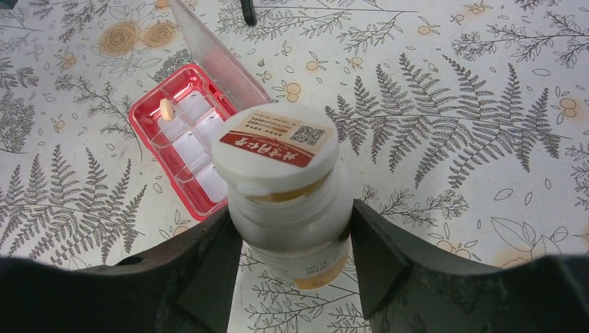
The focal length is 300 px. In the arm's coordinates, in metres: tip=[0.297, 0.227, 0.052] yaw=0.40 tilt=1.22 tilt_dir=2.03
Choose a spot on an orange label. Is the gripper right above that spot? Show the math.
Orange label: pixel (285, 139)
Going straight down, the gripper lands at: (295, 206)
Offset right in the image: about 0.008 m (measured parallel to the ground, though from here the point appears left of the landing spot)
Offset up in the image: about 0.007 m
Image right, in the arm's axes = (cos(yaw), sin(yaw)) = (cos(0.40), sin(0.40)) = (0.921, 0.389)
Image up, in the arm's axes = (-sin(yaw), cos(yaw)) = (-0.389, 0.921)
Move = offset right * image right + offset up * image up = 0.008 * (0.921, 0.389) + 0.007 * (-0.389, 0.921) = (0.005, 0.010) m
Goal = tip + move = (0.297, 0.227) + (0.005, 0.010) = (0.302, 0.237) m
Length of the move = sqrt(0.005^2 + 0.010^2) = 0.011 m
Lined up (within 0.02 m)? 0.011 < 0.02, so yes
